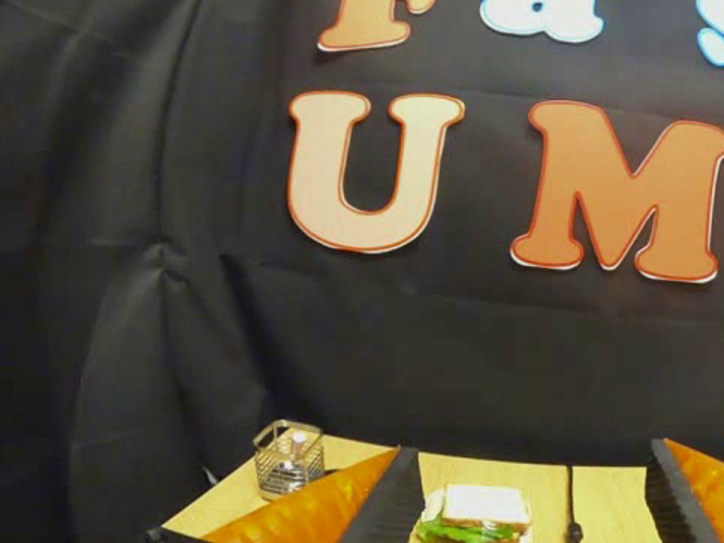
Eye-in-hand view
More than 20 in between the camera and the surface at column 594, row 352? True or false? True.
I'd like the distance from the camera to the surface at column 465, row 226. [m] 0.772 m.
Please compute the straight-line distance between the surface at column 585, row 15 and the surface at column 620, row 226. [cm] 47.3 cm.
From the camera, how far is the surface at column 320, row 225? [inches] 33.8 in.
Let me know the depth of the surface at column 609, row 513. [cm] 52.2 cm.
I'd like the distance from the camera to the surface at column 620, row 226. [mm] 683 mm.
